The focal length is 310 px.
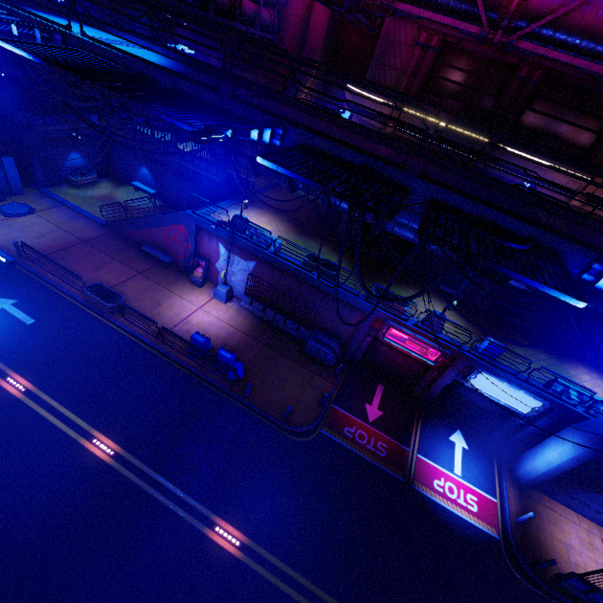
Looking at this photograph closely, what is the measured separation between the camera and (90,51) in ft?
29.2

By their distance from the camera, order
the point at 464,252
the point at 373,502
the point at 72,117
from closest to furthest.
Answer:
1. the point at 464,252
2. the point at 373,502
3. the point at 72,117

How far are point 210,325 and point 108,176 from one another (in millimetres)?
21262

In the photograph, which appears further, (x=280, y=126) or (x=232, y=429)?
(x=232, y=429)

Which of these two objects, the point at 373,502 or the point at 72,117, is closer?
the point at 373,502

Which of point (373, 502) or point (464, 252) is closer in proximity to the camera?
point (464, 252)

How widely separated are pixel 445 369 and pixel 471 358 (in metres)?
1.70

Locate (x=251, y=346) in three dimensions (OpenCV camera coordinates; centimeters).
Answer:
(-305, 271, 1859)

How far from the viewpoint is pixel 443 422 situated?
60.4 ft

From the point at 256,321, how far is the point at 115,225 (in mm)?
13166

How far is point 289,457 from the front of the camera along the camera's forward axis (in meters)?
14.4

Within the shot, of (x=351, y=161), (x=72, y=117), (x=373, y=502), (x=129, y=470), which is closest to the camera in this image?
(x=351, y=161)

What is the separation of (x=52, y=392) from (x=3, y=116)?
22.1m

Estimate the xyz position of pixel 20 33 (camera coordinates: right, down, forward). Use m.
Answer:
(-7.82, -7.44, 8.57)

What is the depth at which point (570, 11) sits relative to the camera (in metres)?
10.9

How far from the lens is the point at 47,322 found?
16.3 metres

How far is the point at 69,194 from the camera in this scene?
25258 millimetres

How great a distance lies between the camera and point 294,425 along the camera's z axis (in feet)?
50.8

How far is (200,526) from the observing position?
38.0 feet

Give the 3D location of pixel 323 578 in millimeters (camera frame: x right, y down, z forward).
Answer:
(842, 10383, 11411)

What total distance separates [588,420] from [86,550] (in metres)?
21.2

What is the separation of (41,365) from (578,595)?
26.0 meters

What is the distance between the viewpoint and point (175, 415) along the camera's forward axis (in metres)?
14.4
